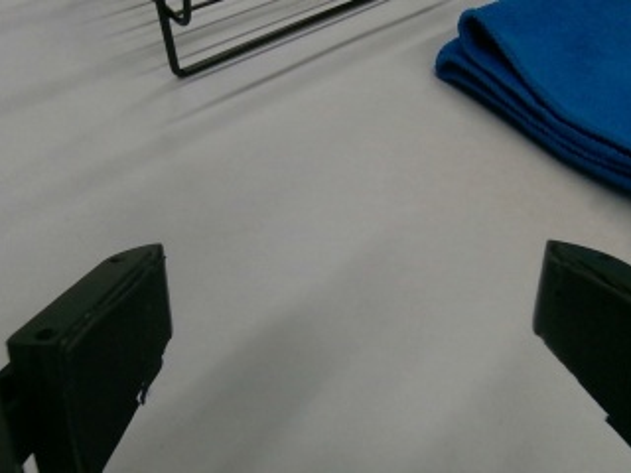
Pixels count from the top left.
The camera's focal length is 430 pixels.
Q: The blue cloth at (610,99) or the surface at (286,363), farther from camera?
A. the blue cloth at (610,99)
B. the surface at (286,363)
A: A
Q: i need the depth for the surface at (227,168)
A. 0.19 m
B. 0.13 m
A: A
Q: Measure the straight-line distance from the surface at (71,190) to the blue cloth at (610,99).
A. 0.26 m
B. 0.50 m
A: A
Q: Can you see whether the surface at (257,365) or the surface at (578,239) is farther from the camera?
A. the surface at (257,365)
B. the surface at (578,239)
A: B
Q: Along the viewing direction, how far away is the surface at (267,314)?
A. 0.15 m
B. 0.07 m
C. 0.03 m
D. 0.33 m
A: A
Q: How far does the surface at (286,363) sit from the surface at (267,314)?
A. 0.02 m
B. 0.04 m
A: A
